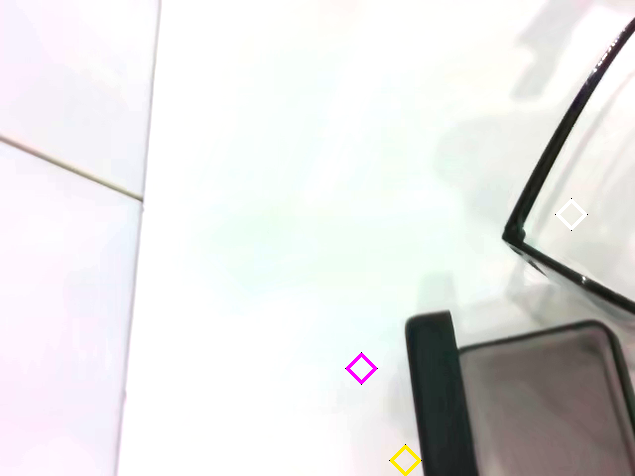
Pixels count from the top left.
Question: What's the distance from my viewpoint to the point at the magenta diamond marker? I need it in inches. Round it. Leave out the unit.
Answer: 13

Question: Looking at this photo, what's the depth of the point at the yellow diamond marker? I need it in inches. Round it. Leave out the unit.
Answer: 11

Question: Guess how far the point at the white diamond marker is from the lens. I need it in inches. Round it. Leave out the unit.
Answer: 11

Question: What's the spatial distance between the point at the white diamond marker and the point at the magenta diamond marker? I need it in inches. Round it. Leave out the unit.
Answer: 5

